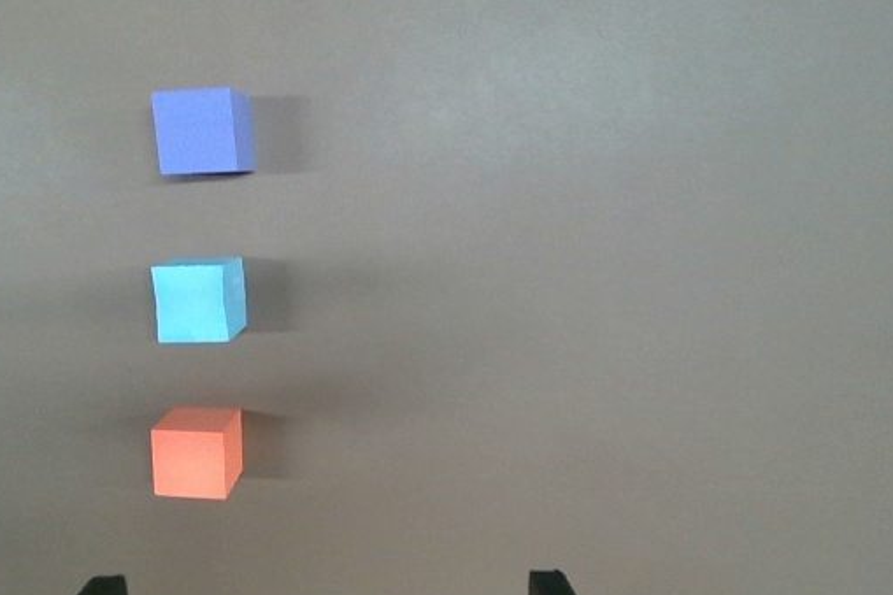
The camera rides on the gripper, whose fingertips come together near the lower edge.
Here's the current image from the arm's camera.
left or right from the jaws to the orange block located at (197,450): left
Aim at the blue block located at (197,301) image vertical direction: up
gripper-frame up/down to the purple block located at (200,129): up 6.8 inches
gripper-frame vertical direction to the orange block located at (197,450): down
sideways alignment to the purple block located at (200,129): left 4.5 inches
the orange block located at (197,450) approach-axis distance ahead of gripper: 15.5 inches
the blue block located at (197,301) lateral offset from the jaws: left 4.8 inches
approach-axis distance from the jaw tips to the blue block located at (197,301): 14.6 inches
